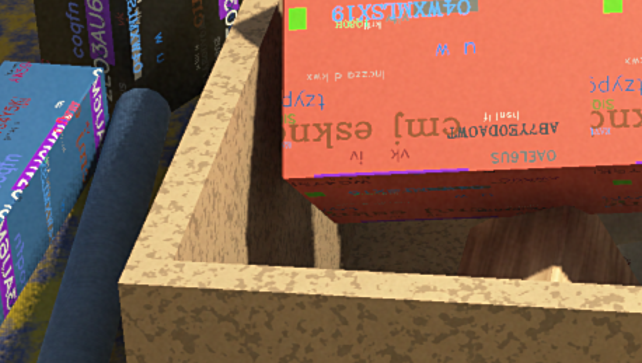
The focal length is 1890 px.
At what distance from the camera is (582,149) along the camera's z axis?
0.510m

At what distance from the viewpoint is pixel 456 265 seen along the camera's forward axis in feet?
2.445

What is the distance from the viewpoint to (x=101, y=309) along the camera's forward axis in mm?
694

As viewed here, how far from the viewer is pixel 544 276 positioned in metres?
0.524

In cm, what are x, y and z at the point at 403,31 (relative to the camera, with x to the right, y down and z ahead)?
(2.3, -4.2, 52.7)

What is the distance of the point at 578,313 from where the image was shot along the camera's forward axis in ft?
1.399

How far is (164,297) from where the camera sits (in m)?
0.442

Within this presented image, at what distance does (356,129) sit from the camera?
1.719 feet

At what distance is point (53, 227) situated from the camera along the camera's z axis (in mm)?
776

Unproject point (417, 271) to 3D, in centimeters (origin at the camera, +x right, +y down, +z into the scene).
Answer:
(3.8, 3.5, 74.3)

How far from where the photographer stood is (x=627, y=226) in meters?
0.646
